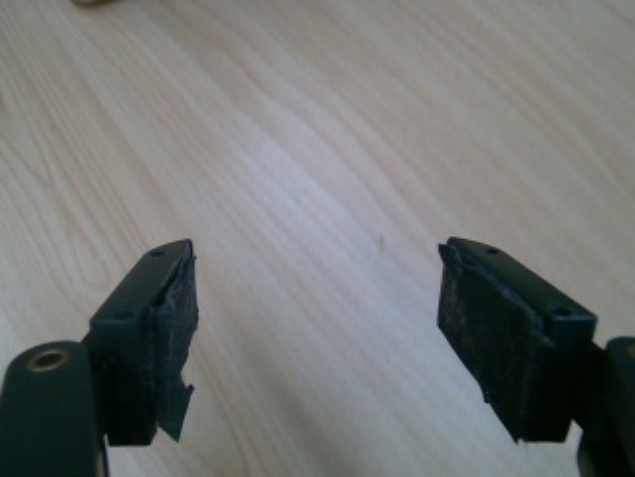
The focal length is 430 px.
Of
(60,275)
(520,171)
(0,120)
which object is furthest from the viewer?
(520,171)

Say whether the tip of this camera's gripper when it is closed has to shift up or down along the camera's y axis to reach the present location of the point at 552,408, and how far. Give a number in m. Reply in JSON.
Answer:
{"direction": "down", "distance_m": 0.021}

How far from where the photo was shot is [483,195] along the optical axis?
213mm

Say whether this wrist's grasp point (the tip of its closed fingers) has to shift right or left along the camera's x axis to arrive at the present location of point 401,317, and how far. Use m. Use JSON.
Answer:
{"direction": "right", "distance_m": 0.035}

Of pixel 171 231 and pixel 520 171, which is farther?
pixel 520 171

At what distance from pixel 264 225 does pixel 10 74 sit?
0.469ft

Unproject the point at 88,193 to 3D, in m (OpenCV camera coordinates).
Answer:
(-0.098, -0.019, 0.175)

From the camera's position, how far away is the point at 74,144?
0.602 feet

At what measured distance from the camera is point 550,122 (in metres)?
0.241

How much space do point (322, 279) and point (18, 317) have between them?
118 mm

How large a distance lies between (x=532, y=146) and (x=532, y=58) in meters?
0.064

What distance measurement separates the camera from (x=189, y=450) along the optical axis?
147 mm

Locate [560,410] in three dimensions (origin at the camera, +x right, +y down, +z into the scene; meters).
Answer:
(0.039, 0.027, 0.072)

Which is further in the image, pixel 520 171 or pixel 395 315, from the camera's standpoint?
pixel 520 171

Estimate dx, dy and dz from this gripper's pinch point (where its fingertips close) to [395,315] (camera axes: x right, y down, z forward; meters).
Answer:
(0.033, 0.025, 0.068)

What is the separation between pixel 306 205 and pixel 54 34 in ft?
0.510

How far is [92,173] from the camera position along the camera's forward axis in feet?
0.588

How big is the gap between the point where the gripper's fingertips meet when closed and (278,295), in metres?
0.066

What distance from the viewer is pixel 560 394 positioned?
0.071 m

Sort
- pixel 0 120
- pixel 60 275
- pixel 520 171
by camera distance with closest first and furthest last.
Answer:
pixel 60 275 → pixel 0 120 → pixel 520 171

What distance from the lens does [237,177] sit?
0.629 feet

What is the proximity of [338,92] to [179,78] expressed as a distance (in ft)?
0.263

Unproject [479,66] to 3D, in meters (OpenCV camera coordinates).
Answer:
(0.090, -0.096, 0.249)

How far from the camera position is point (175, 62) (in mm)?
212

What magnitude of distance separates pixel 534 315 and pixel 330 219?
0.127 metres

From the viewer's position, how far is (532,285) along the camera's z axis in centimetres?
7.7

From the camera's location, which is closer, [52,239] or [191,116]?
[52,239]
